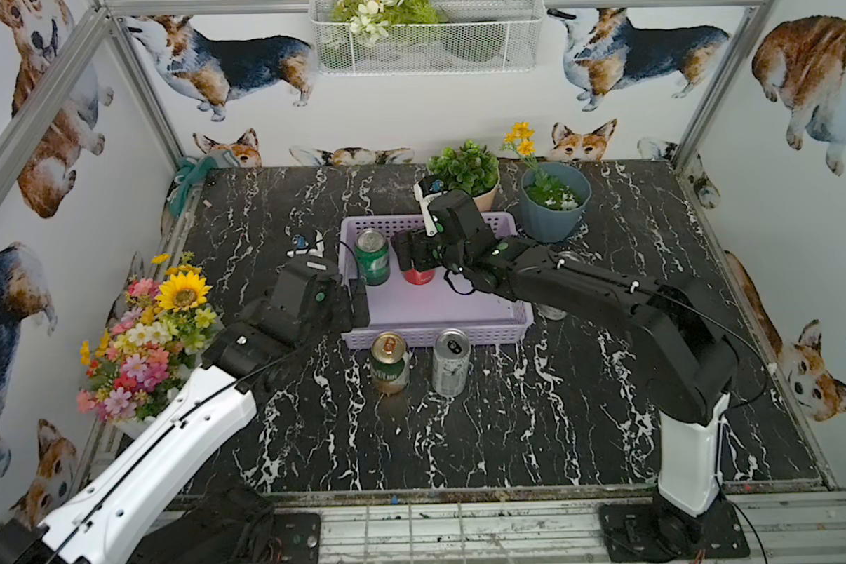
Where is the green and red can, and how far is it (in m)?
(388, 359), 0.824 m
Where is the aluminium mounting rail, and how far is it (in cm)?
(363, 538), 76.4 cm
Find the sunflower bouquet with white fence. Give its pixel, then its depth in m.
(163, 330), 0.779 m
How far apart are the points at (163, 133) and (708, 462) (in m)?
1.135
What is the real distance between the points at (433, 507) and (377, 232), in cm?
45.6
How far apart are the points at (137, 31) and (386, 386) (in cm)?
80.8
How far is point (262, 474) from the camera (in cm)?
81.7
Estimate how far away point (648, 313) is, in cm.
51.6
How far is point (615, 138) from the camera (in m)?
1.235
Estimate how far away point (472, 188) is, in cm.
104.2
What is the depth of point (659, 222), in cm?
114.0
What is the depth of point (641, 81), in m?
1.118
